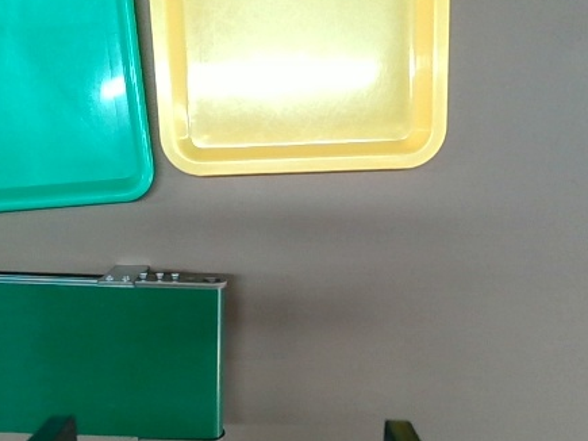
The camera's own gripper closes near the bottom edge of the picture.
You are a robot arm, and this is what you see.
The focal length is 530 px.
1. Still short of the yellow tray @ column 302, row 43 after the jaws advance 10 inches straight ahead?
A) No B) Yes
B
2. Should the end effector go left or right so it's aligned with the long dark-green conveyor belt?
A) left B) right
A
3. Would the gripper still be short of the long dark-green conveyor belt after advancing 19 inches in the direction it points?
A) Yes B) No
B
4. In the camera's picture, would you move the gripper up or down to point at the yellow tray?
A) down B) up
B
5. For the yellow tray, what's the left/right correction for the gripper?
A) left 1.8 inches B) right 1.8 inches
B
